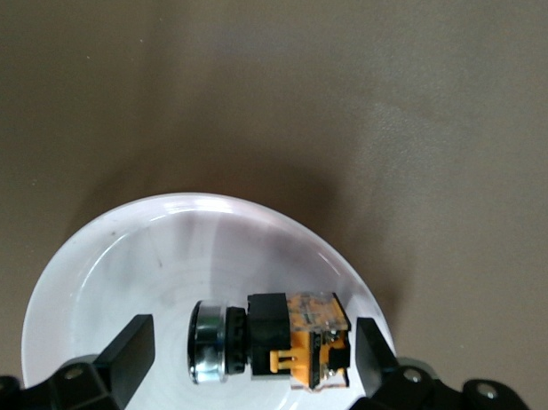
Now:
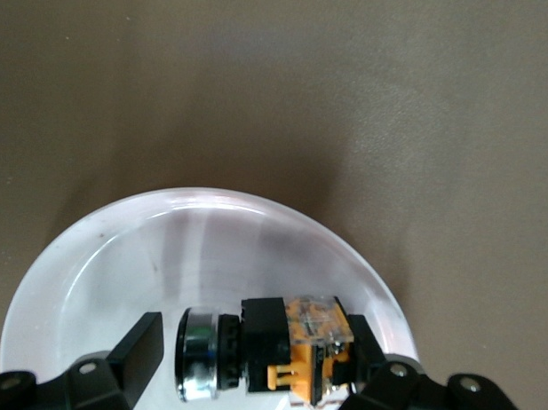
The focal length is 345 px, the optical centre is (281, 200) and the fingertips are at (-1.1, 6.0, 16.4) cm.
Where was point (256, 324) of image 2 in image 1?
[261, 316]
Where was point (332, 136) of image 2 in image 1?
[332, 154]
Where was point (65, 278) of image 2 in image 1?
[80, 270]
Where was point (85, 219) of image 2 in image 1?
[99, 219]
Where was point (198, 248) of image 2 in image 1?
[206, 246]
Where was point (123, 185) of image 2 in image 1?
[135, 188]
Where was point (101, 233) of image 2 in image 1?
[113, 231]
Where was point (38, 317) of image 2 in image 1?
[56, 304]
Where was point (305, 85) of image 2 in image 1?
[301, 104]
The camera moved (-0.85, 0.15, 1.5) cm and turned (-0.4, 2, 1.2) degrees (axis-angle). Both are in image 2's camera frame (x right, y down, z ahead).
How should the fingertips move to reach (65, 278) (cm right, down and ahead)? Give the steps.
In image 1: (80, 270)
Lens distortion: small
Corrected for the turn = (80, 270) rotated by (0.4, -2, -1.2) degrees = (65, 273)
Shift in y = 273 - 278 = -5 px, too small to triangulate
Estimated depth ≈ 15.8 cm
Right of the camera = (x - centre x) × depth / focal length = (65 - 281) × 15.8 / 345 = -9.9 cm
Down from the camera = (y - centre y) × depth / focal length = (278 - 200) × 15.8 / 345 = 3.6 cm
Offset = (right, down, depth) - fingertips = (-9.9, 3.6, 15.8) - (-1.1, 6.0, 16.4) = (-8.8, -2.4, -0.6) cm
Is that point where the fingertips would close? no
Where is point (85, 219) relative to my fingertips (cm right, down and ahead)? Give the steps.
In image 1: (99, 219)
Lens distortion: small
Corrected for the turn = (99, 219) rotated by (0.4, -2, -1.2) degrees = (84, 221)
Shift in y = 221 - 219 = 2 px, too small to triangulate
Estimated depth ≈ 14.5 cm
Right of the camera = (x - centre x) × depth / focal length = (85 - 281) × 14.5 / 345 = -8.2 cm
Down from the camera = (y - centre y) × depth / focal length = (219 - 200) × 14.5 / 345 = 0.8 cm
Offset = (right, down, depth) - fingertips = (-8.2, 0.8, 14.5) - (-1.1, 6.0, 16.4) = (-7.1, -5.2, -1.9) cm
Is that point where the fingertips would close? no
